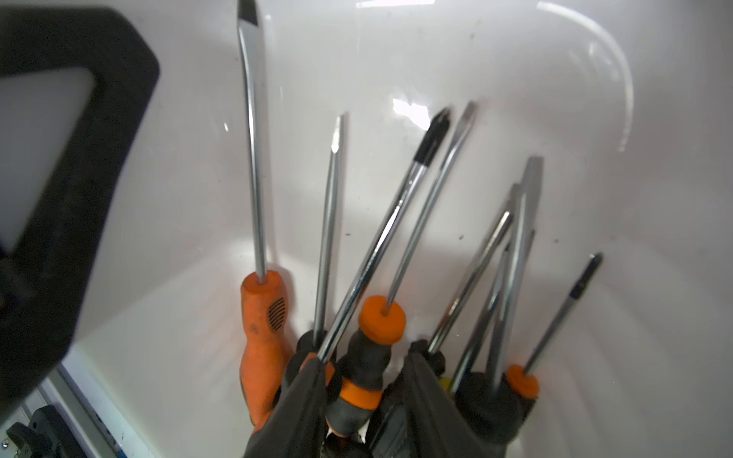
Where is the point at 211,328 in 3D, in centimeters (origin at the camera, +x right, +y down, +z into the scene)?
(-7.2, 4.5, 12.2)

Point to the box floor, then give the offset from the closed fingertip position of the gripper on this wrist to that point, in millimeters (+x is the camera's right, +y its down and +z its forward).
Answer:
[516, 78], offset (42, -89, -24)

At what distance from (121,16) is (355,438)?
0.561 feet

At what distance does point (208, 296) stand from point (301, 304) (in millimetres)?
42

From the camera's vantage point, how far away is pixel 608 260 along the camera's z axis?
7.8cm

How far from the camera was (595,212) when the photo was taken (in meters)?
0.075

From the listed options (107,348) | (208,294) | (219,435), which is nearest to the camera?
(107,348)

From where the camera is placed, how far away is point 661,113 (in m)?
0.062

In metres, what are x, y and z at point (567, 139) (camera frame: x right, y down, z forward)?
(0.058, -0.023, 0.072)

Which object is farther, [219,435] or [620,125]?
[219,435]

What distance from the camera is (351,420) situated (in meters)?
0.116

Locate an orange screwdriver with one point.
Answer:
(262, 329)

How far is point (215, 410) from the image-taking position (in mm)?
134

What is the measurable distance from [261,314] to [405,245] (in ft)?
0.238

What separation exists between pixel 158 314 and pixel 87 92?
7.3 cm

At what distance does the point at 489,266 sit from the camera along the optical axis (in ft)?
0.317

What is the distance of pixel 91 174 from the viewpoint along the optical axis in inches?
2.72

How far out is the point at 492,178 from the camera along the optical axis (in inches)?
3.24

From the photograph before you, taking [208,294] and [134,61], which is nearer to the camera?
[134,61]
